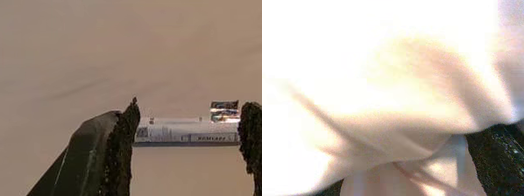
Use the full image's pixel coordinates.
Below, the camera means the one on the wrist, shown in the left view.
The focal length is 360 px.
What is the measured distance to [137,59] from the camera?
412mm

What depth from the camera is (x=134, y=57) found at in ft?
1.37

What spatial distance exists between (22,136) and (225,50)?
0.24 metres

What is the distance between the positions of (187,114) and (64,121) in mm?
116

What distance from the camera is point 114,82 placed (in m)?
0.38

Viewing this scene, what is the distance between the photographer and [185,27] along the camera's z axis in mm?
458

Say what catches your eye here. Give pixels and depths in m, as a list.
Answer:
- slim white tube (187, 130): 0.295 m

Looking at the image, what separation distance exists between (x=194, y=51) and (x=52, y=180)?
0.35 metres

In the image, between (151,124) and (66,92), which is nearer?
(151,124)

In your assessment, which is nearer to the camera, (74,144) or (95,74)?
(74,144)

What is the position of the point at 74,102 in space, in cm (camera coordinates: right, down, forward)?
(-5.6, 0.5, 36.4)

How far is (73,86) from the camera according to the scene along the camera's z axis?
38.8 cm

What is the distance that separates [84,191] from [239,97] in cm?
28.5

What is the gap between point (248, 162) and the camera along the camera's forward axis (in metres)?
0.10

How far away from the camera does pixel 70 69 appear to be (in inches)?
16.42

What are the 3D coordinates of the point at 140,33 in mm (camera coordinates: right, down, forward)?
(13, -84, 463)

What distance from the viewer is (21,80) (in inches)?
16.21
